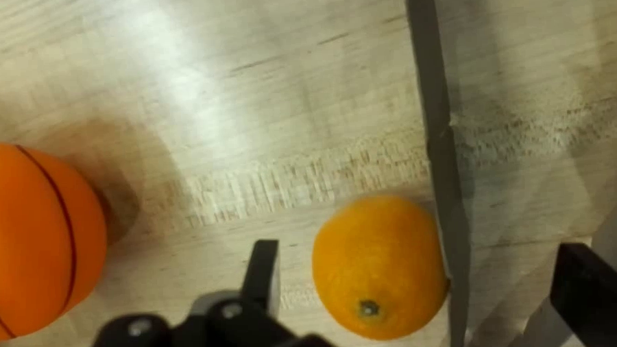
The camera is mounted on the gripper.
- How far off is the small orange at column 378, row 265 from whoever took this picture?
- about 175mm
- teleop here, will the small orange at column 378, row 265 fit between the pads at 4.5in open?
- yep
